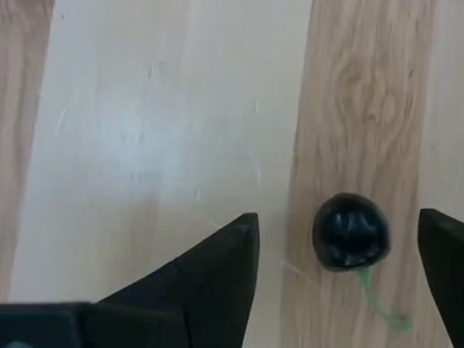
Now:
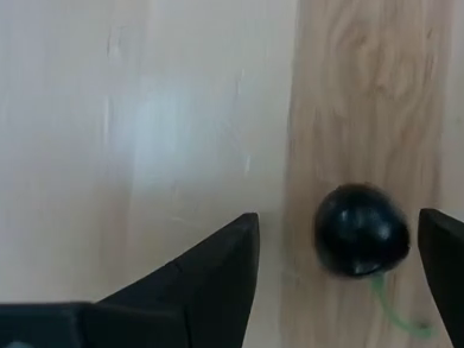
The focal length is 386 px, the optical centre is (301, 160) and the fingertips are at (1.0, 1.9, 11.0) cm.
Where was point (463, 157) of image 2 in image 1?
[436, 176]
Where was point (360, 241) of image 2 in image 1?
[350, 240]
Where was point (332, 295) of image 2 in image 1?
[326, 286]
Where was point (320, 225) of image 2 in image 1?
[318, 226]
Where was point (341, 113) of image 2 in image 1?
[338, 135]
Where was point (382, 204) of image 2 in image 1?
[371, 210]
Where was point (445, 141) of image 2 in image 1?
[422, 164]
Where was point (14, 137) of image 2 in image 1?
[66, 147]
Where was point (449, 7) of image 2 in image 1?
[427, 55]
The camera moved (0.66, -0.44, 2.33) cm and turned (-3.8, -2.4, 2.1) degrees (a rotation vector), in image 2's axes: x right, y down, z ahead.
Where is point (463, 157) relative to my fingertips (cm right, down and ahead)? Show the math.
In image 1: (436, 176)
Lens distortion: small
With the camera's turn undone = (436, 176) rotated by (3.8, 2.4, -2.1) degrees = (454, 145)
Disparity in y = 145 - 157 = -12 px
Pixels from centre = 145 - 160 = -15 px
Depth = (focal length * move down - pixels from centre * move ahead) / disparity = (386 * (-0.44) - (-15) * 2.33) / (-12) = (-169.84 - (-34.95)) / (-12) = -134.89 / (-12) = 11.2 cm
Right of the camera = (x - centre x) * depth / focal length = (463 - 301) * 11.2 / 386 = 4.7 cm
Down from the camera = (y - centre y) * depth / focal length = (157 - 160) * 11.2 / 386 = -0.1 cm
From the fingertips = (right, down, depth) - fingertips = (4.7, -0.1, 11.2) - (1.0, 1.9, 11.0) = (3.7, -2.0, 0.2) cm
Is that point where the fingertips would close? maybe
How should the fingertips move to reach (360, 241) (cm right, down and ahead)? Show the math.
In image 1: (350, 240)
Lens distortion: small
With the camera's turn undone = (350, 240) rotated by (3.8, 2.4, -2.1) degrees = (368, 212)
Disparity in y = 212 - 241 = -29 px
Pixels from centre = 212 - 160 = 52 px
Depth = (focal length * move down - pixels from centre * move ahead) / disparity = (386 * (-0.44) - 52 * 2.33) / (-29) = (-169.84 - 121.16) / (-29) = -291 / (-29) = 10.0 cm
Right of the camera = (x - centre x) * depth / focal length = (360 - 301) * 10.0 / 386 = 1.5 cm
Down from the camera = (y - centre y) * depth / focal length = (241 - 160) * 10.0 / 386 = 2.1 cm
From the fingertips = (right, down, depth) - fingertips = (1.5, 2.1, 10.0) - (1.0, 1.9, 11.0) = (0.5, 0.2, -1.0) cm
Is that point where the fingertips would close? yes
